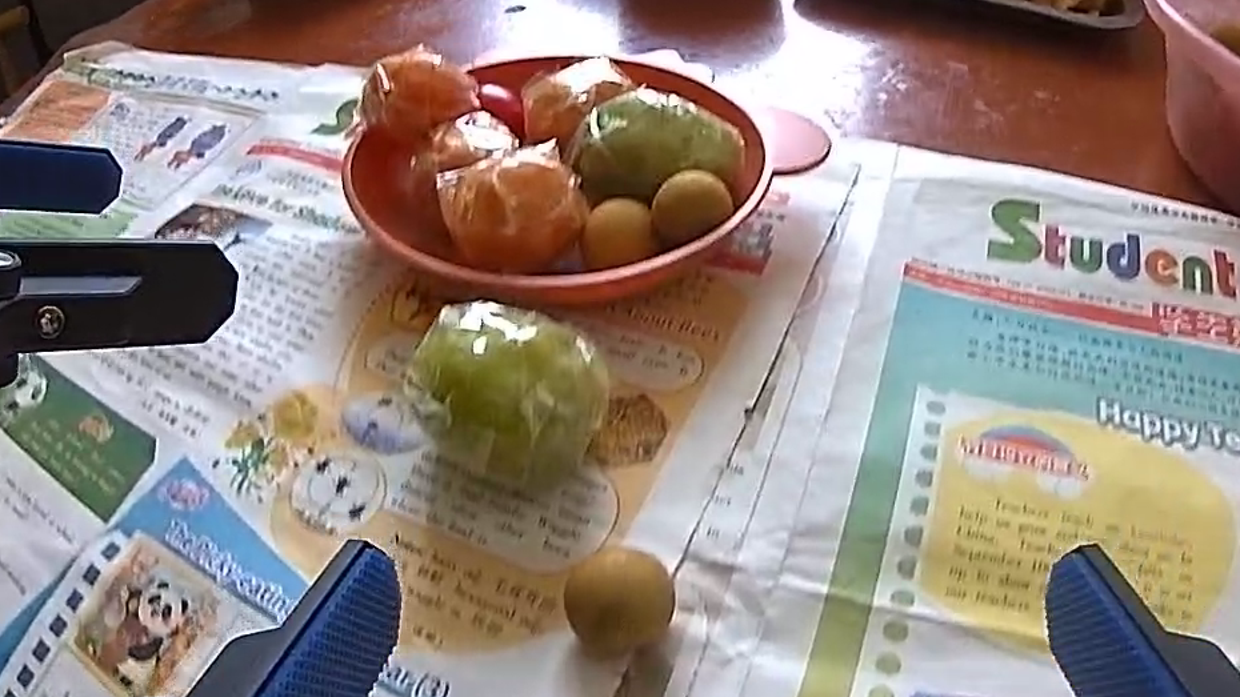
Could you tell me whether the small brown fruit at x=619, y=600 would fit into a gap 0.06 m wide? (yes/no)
yes
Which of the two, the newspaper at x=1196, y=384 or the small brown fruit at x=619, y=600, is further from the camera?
the newspaper
